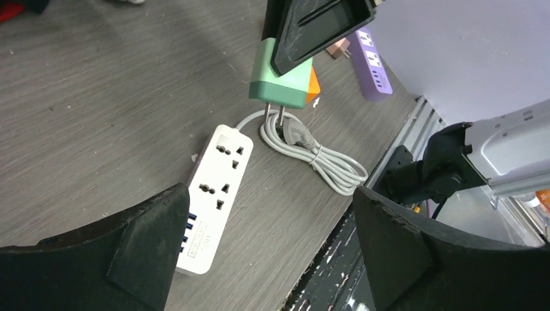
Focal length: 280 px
From the wrist camera's view, toward which side should the white power strip near column 222, row 161 be moved to get in line with the gripper? right
Which direction on screen, down or up, brings the white power strip near column 222, row 161 to the plug near column 340, row 51? up
Toward which side edge of the image should the plug near column 340, row 51 be moved to line up with the gripper? left
To get to the plug near column 340, row 51, which way along the depth axis does the white power strip near column 222, row 161 move, closer to the camera or farther from it? farther
